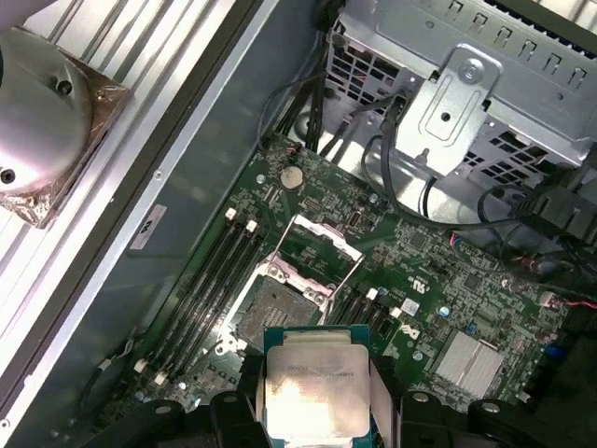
For this image, determine the depth of the spot at column 81, row 231.
a) 35cm
b) 73cm
a
I need to know if the spot at column 409, row 139 is closer than 60cm to the camera.
a) No
b) Yes
b
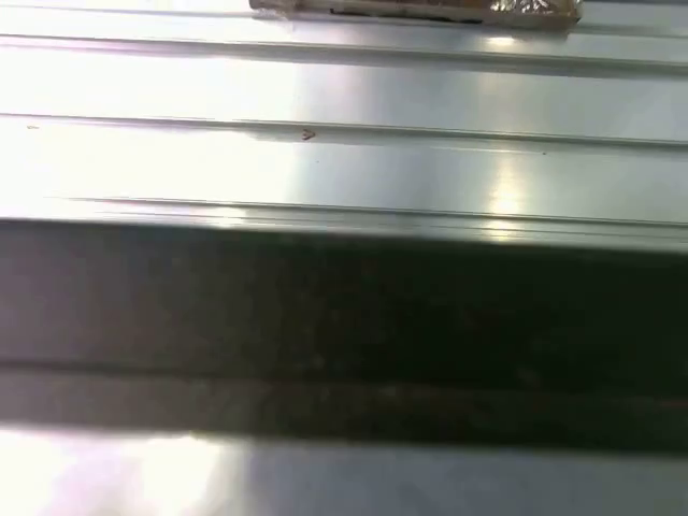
For this image, determine the depth of the spot at column 434, row 56.
a) 36cm
b) 20cm
b
I need to know if the spot at column 32, row 39 is closer than 50cm to the camera.
a) Yes
b) No
a
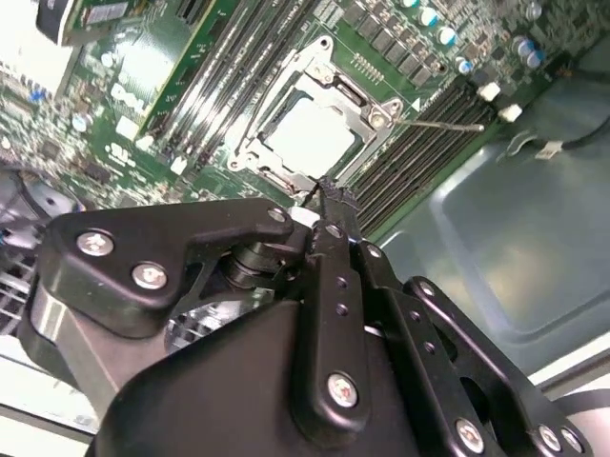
For this image, determine the depth of the spot at column 564, row 197.
a) 27cm
b) 41cm
c) 18cm
c
I need to know if the spot at column 274, row 399 is closer than 10cm to the camera.
a) No
b) Yes
b
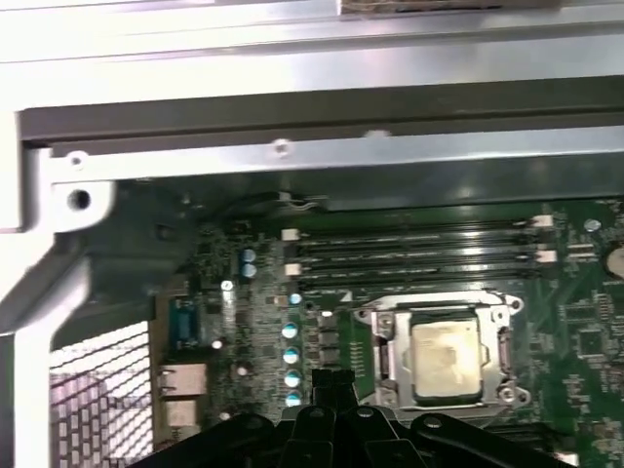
For this image, determine the depth of the spot at column 103, row 41.
a) 56cm
b) 27cm
b
I need to know if the spot at column 103, row 155 is closer than 6.5cm to the camera.
a) No
b) Yes
a
